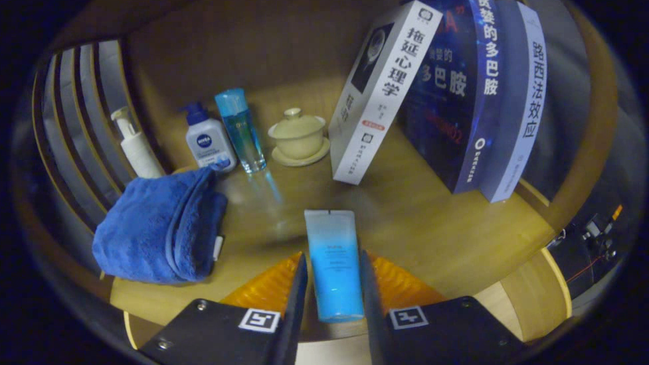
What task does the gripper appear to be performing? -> Grasping or placing a tube
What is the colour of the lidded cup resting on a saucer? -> Cream or pale yellow
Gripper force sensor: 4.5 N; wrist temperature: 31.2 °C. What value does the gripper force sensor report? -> The gripper force sensor reports 4.5 N.
What's the depth to the spot at pixel (463, 123)? (in meters) Leave out the unit. -> 0.173
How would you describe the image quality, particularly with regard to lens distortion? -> The image shows strong fisheye distortion, with dark, vignetted corners.
Camera-to-lidded cup near (298, 135) range? (in meters) Leave out the unit. -> 0.268
what is distance of the blue tube near (333, 265) to the camera
(in meters) Leave out the unit. -> 0.136
